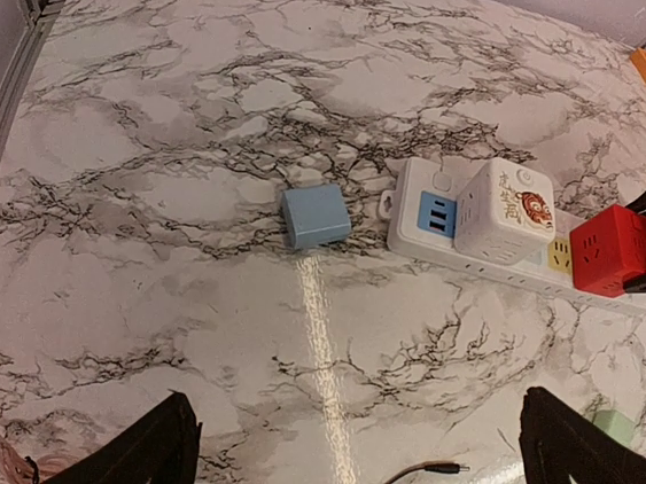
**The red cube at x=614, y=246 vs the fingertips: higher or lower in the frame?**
In the frame, the red cube at x=614, y=246 appears higher than the fingertips.

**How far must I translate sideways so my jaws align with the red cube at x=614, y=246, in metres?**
About 0.207 m right.

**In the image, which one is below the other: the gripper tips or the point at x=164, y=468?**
The point at x=164, y=468 appears below the gripper tips in the image.

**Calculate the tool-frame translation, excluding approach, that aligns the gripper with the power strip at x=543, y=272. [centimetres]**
Go 15.7 cm right and 8.0 cm down.

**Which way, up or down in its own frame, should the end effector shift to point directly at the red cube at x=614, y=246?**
Go down.

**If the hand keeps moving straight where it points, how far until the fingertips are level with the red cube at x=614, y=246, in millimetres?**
168 mm from the fingertips.

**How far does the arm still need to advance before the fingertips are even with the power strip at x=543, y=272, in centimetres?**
About 19.0 cm.

